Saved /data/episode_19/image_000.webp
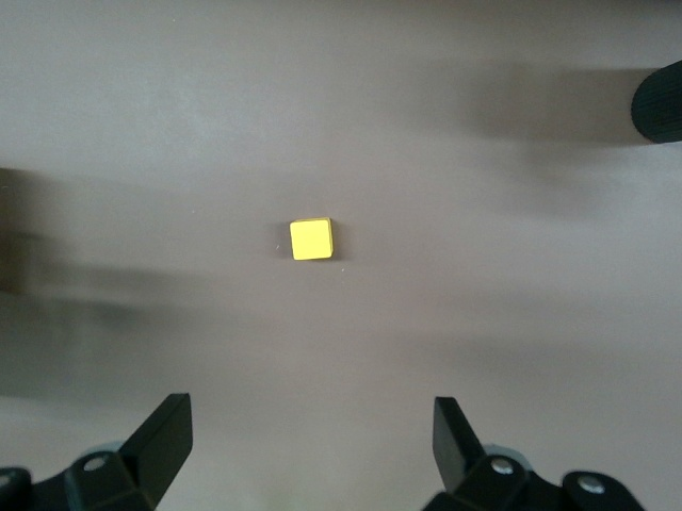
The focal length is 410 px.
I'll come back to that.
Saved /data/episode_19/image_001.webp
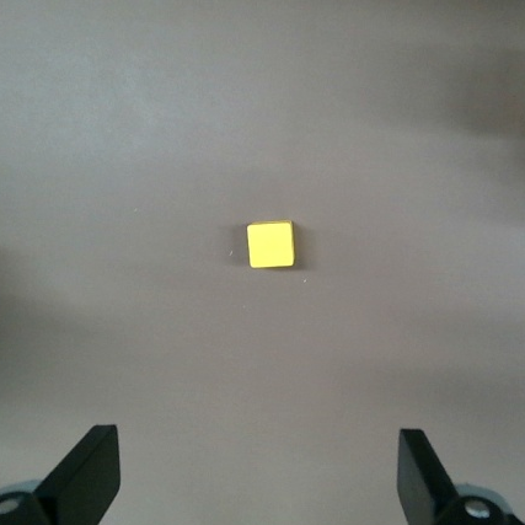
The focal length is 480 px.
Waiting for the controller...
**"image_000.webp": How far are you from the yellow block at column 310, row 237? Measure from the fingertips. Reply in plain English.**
roughly 38.4cm

